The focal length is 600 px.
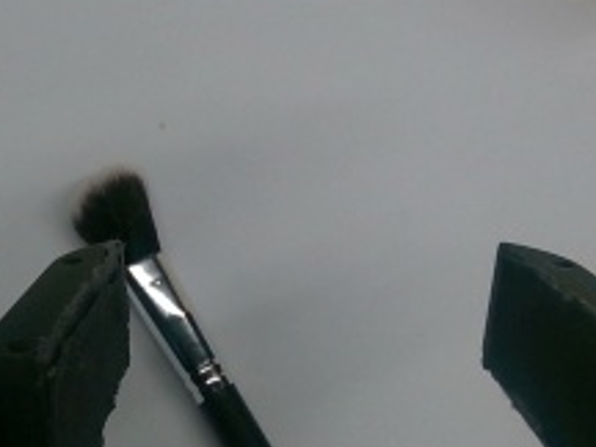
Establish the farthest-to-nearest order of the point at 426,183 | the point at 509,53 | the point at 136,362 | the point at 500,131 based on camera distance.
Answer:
the point at 509,53, the point at 500,131, the point at 426,183, the point at 136,362

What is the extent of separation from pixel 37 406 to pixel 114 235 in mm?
130

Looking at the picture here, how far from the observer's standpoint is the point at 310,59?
247 mm

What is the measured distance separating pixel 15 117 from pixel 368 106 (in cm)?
13.3

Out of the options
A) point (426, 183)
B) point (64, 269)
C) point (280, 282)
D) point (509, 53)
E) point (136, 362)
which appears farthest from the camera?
point (509, 53)

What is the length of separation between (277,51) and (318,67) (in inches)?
0.71

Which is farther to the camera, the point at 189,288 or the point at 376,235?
the point at 376,235

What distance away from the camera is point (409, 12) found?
0.272 m

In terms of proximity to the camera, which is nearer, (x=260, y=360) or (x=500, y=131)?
(x=260, y=360)

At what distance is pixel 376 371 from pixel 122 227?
0.311 ft

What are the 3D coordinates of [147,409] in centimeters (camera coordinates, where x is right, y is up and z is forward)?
(-4.4, -5.5, 17.2)

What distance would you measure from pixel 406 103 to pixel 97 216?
0.431 ft

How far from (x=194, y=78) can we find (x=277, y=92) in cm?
3.2

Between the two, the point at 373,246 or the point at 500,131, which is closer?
the point at 373,246

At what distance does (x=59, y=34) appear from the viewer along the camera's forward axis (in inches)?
8.78

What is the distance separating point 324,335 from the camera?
0.643ft

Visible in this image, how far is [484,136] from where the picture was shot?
0.823 feet

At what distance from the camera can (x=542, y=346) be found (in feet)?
0.291

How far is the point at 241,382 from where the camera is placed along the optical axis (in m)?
0.182

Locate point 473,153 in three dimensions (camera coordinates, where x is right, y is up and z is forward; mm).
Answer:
(69, 28, 246)

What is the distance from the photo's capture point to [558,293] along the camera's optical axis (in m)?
0.086

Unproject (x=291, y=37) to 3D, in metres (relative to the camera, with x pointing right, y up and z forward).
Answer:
(-0.003, 0.076, 0.250)

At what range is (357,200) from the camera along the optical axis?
0.729ft
